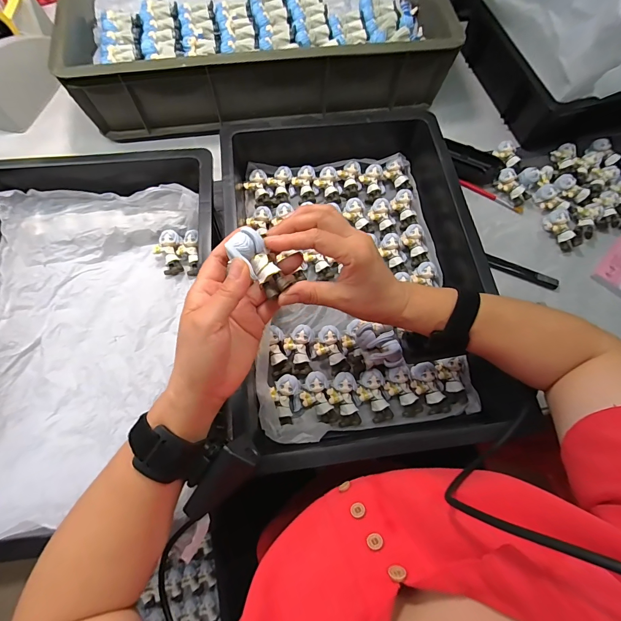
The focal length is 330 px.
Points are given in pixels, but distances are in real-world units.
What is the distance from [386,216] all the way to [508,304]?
0.23 m

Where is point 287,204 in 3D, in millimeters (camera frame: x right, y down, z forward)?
(-32, -153, 477)

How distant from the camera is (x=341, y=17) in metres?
0.54

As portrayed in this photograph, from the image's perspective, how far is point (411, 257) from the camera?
0.47m

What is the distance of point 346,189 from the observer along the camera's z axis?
506mm

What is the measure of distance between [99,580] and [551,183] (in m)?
0.67

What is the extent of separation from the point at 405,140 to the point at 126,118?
42.5cm

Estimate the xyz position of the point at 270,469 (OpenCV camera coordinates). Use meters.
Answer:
(-0.036, 0.141, 0.293)

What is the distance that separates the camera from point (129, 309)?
1.414 feet

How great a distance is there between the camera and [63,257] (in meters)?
0.45

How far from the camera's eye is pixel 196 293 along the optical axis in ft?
0.84

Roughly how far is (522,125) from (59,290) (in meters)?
0.71

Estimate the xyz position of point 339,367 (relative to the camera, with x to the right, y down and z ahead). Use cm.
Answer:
(3.7, 7.2, 41.9)

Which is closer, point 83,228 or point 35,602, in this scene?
point 35,602

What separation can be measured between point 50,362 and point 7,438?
0.09 m

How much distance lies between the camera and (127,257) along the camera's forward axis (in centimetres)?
46.3

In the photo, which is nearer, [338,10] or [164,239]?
[164,239]

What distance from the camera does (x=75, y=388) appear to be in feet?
1.30

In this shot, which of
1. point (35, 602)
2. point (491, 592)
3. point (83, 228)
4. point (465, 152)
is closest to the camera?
point (491, 592)

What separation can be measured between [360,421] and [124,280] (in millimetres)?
358

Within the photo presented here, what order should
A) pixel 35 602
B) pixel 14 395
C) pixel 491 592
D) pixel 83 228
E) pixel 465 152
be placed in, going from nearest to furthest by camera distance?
pixel 491 592 < pixel 35 602 < pixel 14 395 < pixel 83 228 < pixel 465 152

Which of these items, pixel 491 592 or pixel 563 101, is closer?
pixel 491 592

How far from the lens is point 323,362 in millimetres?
428
